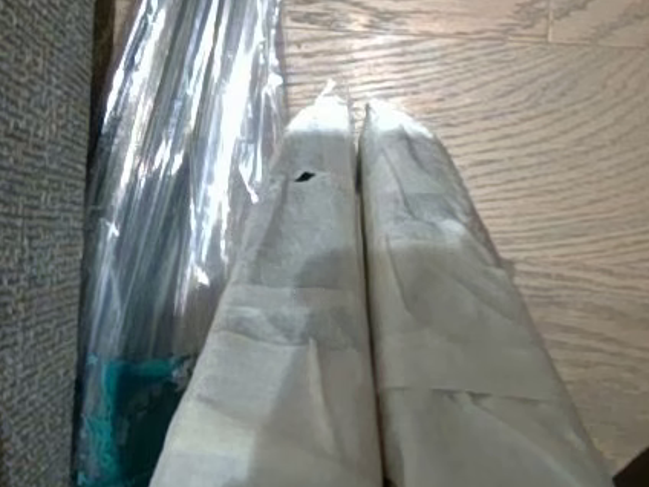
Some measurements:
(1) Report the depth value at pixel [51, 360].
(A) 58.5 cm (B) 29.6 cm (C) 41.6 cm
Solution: C
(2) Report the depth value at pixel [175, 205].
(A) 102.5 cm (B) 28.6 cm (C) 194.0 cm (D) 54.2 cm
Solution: D
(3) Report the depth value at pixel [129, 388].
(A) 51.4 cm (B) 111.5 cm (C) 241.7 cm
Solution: A
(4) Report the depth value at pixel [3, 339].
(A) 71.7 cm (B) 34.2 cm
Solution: B
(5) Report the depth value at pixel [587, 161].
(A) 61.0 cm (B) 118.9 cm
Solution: A
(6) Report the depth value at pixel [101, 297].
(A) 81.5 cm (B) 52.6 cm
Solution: B
